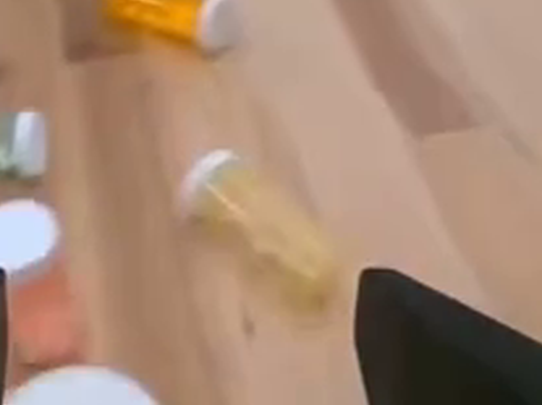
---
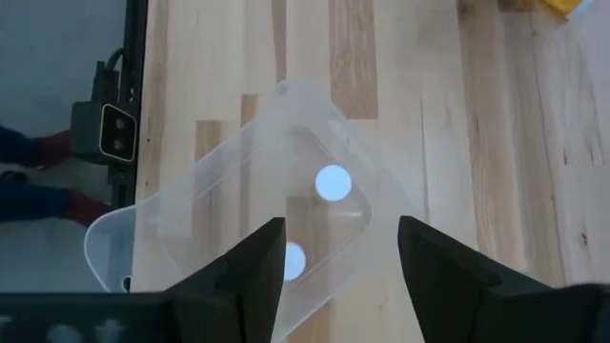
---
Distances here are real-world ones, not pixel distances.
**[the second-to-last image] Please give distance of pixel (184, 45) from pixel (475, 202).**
151 mm

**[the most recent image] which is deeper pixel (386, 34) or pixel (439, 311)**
pixel (386, 34)

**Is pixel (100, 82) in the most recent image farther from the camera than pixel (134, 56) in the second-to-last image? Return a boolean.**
false

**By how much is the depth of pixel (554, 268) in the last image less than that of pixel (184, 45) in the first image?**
125 mm

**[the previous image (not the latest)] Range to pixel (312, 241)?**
324 mm

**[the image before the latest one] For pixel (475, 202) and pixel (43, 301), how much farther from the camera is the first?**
84 mm

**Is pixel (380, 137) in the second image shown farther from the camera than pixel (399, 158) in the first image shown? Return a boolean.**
false

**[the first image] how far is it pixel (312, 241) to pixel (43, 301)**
107 mm

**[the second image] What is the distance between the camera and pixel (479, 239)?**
286 mm

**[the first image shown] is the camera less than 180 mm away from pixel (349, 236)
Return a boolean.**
false

